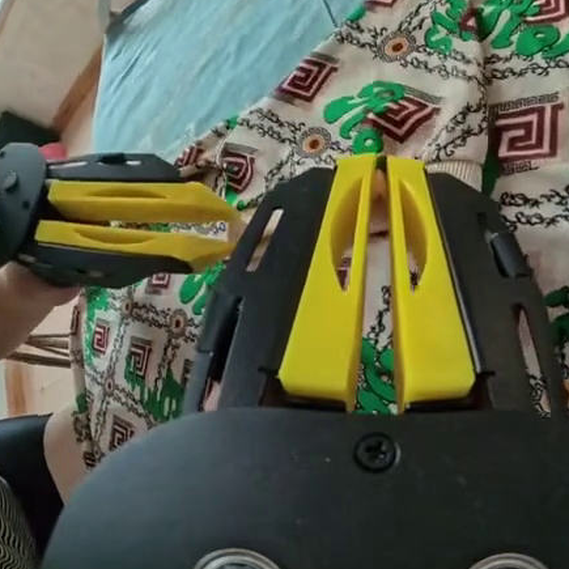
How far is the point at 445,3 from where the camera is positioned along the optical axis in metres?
0.17

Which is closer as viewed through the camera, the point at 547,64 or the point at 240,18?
the point at 547,64

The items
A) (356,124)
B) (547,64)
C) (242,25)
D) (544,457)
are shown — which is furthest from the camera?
(242,25)

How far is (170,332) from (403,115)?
0.874 feet

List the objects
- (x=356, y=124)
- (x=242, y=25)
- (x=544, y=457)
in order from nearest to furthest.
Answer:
(x=544, y=457)
(x=356, y=124)
(x=242, y=25)

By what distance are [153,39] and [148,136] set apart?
235mm

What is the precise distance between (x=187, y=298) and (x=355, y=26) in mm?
260

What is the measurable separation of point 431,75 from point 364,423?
21.3 centimetres

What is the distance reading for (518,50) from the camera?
151 millimetres

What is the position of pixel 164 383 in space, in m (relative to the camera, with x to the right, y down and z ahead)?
(-0.111, 0.094, 0.339)

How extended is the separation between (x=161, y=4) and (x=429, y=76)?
637 mm

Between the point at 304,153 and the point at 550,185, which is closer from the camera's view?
the point at 550,185

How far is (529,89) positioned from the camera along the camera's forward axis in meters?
0.15

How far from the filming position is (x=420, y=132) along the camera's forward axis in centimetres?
19.1

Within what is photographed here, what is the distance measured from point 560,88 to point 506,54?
0.04 meters

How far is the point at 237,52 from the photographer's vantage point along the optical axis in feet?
1.15

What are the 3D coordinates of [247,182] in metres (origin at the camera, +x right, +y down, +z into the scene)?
(-0.029, -0.074, 0.269)

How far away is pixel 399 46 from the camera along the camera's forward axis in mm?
202

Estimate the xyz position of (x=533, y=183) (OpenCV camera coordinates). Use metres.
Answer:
(0.124, -0.045, 0.150)

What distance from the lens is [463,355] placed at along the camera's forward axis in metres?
0.07

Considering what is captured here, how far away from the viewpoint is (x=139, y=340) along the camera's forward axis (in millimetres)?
379

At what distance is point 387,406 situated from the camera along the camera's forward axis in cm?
19.4
